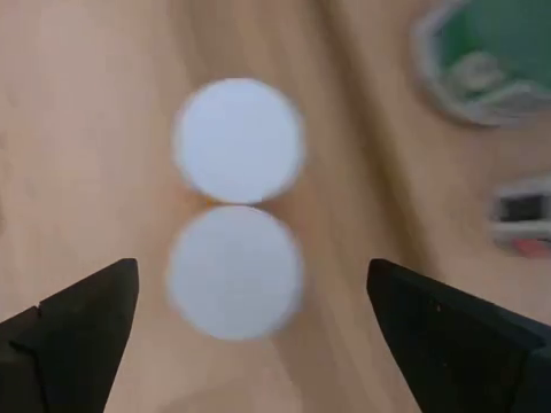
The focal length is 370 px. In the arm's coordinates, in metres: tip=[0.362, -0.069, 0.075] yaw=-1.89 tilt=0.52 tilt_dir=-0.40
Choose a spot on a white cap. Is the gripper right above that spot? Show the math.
White cap: pixel (237, 281)
Spot straight below the gripper: (251, 271)
Gap right in the image ≈ -0.004 m
Gap up in the image ≈ -0.003 m
Image right, in the arm's axes = (cos(yaw), sin(yaw)) = (cos(-1.89), sin(-1.89)) = (-0.314, -0.949)
Image up, in the arm's axes = (-sin(yaw), cos(yaw)) = (0.949, -0.314)
Move = gap right · image right + gap up · image up = -0.004 · (-0.314, -0.949) + (-0.003) · (0.949, -0.314) = (-0.002, 0.005) m
Goal = tip + move = (0.362, -0.069) + (-0.002, 0.005) = (0.360, -0.064) m
Length of the move = √((-0.002)² + 0.005²) = 0.005 m
Lined up (within 0.02 m)? 0.005 < 0.02, so yes
